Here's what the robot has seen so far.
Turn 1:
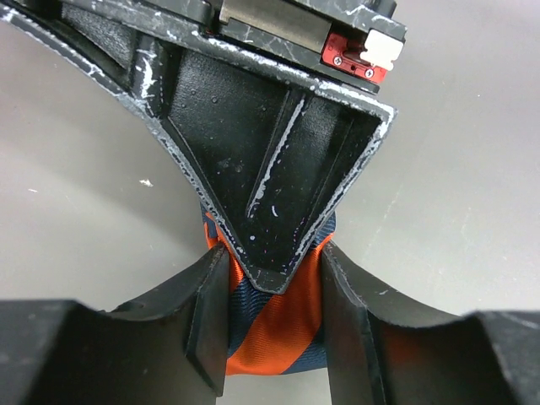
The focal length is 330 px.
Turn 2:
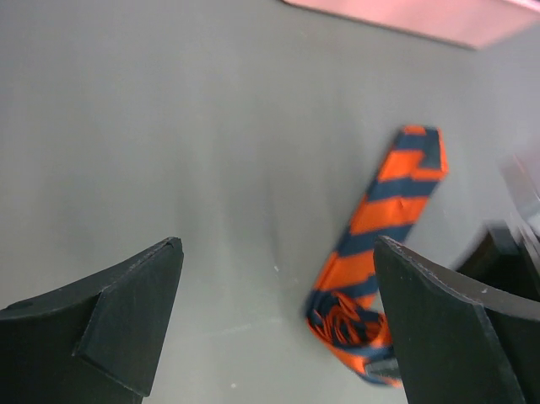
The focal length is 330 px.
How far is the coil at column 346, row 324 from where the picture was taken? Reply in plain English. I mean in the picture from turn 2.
Approximately 251 millimetres.
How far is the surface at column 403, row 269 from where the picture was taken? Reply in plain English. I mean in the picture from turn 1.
I'd estimate 168 millimetres.
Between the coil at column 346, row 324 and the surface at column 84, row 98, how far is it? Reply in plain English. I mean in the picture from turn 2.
251 millimetres or so.
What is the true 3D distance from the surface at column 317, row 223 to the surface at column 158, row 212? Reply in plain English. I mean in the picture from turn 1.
They're about 95 millimetres apart.
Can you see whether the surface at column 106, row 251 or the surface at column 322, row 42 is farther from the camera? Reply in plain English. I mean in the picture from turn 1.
The more distant is the surface at column 106, row 251.
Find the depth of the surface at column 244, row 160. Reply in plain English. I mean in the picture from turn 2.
I'd say 269 millimetres.
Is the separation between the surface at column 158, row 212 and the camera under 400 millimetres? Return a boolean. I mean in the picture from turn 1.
True
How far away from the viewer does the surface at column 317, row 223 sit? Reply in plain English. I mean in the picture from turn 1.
That's 109 millimetres.
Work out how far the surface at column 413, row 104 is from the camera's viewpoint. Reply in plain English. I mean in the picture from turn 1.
Its depth is about 179 millimetres.
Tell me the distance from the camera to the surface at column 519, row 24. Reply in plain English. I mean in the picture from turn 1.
Somewhere near 187 millimetres.
